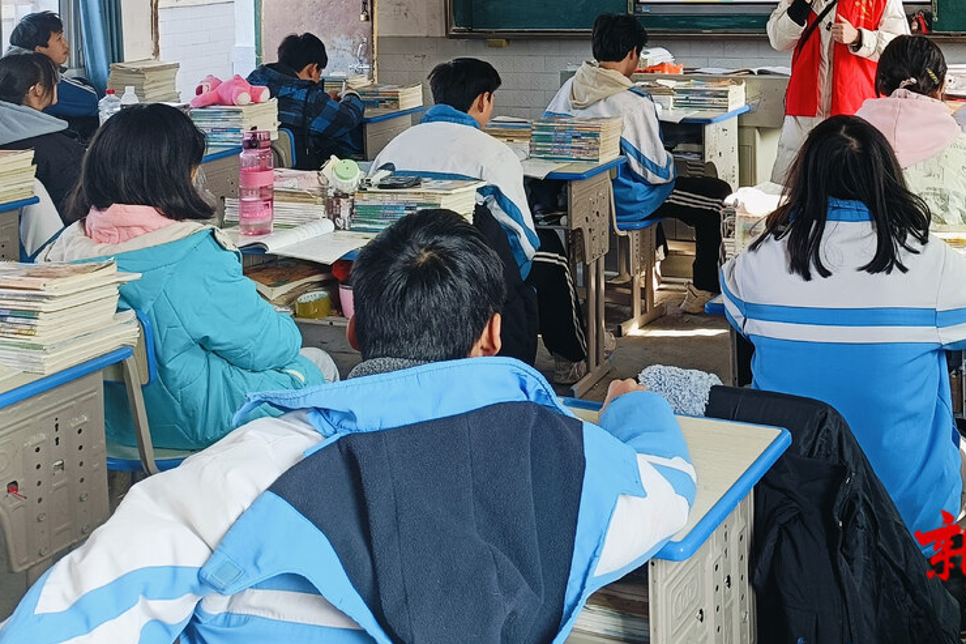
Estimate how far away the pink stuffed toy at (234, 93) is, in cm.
560.9
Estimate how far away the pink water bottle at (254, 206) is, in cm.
383.4
